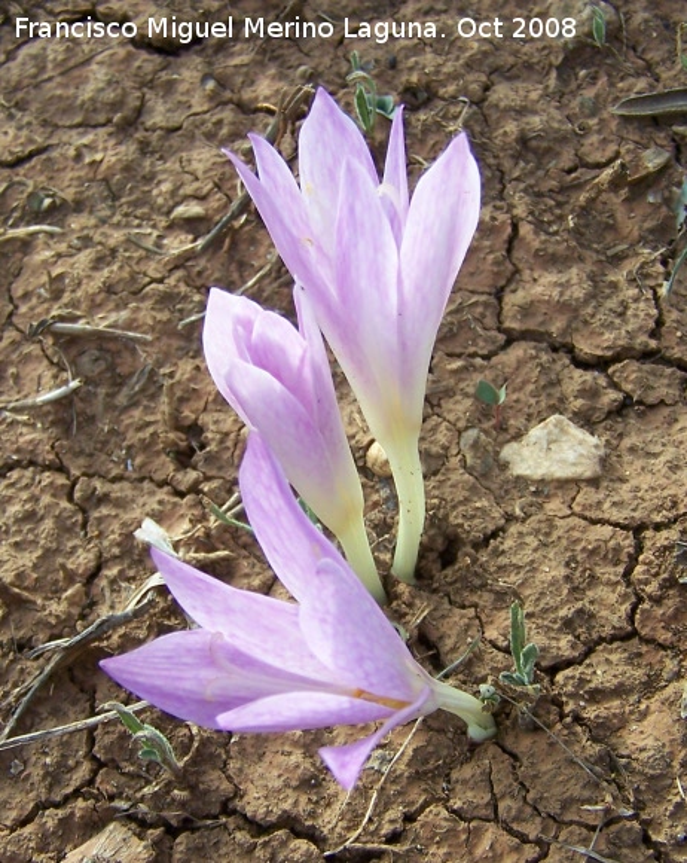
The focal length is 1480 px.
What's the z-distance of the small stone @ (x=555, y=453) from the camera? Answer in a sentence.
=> The small stone @ (x=555, y=453) sits 314mm from the camera.
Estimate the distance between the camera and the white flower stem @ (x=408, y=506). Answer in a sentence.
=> As far as I can tell, the white flower stem @ (x=408, y=506) is 281mm from the camera.
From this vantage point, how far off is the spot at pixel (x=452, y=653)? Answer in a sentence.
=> The spot at pixel (x=452, y=653) is at a depth of 289mm.
